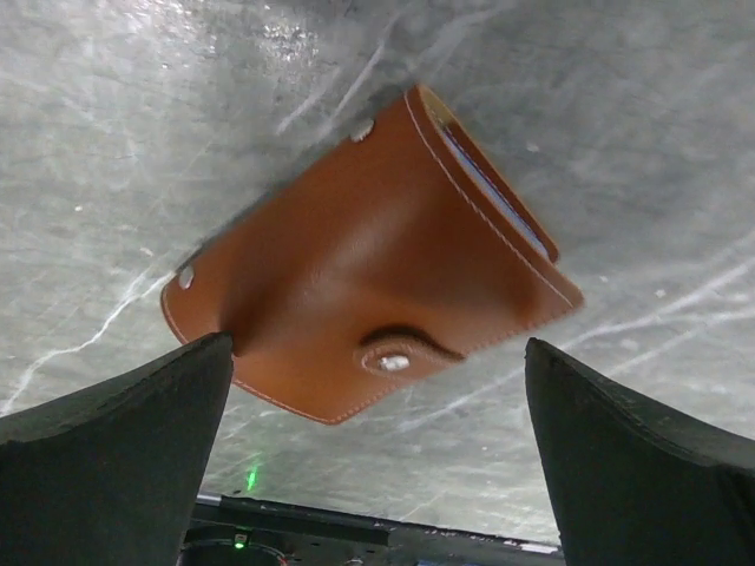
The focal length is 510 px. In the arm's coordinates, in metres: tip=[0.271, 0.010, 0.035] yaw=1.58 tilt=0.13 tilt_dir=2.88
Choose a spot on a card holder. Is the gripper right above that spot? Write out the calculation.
Card holder: pixel (382, 271)
Where the gripper would land: (376, 345)
Offset right in the image ~ 0.002 m
Offset up in the image ~ 0.028 m
Image right, in the arm's axes = (cos(yaw), sin(yaw)) = (cos(1.58), sin(1.58)) = (-0.009, 1.000)
Image up, in the arm's axes = (-sin(yaw), cos(yaw)) = (-1.000, -0.009)
Move = offset right * image right + offset up * image up = 0.002 * (-0.009, 1.000) + 0.028 * (-1.000, -0.009) = (-0.028, 0.002) m
New position = tip + move = (0.271, 0.010) + (-0.028, 0.002) = (0.243, 0.012) m
Length of the move = sqrt((-0.028)**2 + 0.002**2) = 0.028 m
Lined up (within 0.02 m)? 0.028 >= 0.02, so no
